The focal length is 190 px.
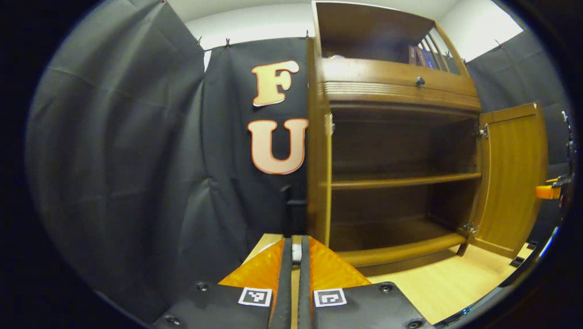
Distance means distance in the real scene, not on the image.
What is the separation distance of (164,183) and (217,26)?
4.256ft

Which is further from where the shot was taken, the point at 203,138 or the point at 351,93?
the point at 203,138

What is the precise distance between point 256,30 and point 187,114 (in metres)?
0.812

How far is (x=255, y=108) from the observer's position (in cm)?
92.3

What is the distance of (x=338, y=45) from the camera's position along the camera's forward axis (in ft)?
2.409

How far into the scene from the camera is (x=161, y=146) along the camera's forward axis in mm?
621

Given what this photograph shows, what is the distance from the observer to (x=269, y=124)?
0.905 metres

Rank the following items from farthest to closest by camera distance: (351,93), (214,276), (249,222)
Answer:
(249,222) → (214,276) → (351,93)

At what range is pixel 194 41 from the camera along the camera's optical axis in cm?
73.0

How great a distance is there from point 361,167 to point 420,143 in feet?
1.027

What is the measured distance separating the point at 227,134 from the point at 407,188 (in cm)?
97.2

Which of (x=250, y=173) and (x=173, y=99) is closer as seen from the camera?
(x=173, y=99)

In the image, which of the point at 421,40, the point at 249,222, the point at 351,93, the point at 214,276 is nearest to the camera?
the point at 351,93

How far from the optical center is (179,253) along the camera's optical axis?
2.105ft

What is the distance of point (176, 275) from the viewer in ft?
1.916

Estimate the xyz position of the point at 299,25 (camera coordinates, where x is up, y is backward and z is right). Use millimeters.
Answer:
(1064, -905, 46)

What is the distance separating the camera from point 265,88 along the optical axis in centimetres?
90.1

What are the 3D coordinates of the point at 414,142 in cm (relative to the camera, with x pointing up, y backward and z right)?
(10.7, -68.3, 54.9)

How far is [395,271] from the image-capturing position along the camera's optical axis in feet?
1.468

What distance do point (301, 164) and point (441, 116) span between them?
671 mm

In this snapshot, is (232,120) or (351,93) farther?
(232,120)

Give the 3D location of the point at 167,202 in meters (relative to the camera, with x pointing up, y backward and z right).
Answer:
(-0.191, -0.644, -0.532)

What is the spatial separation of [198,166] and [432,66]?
1230mm
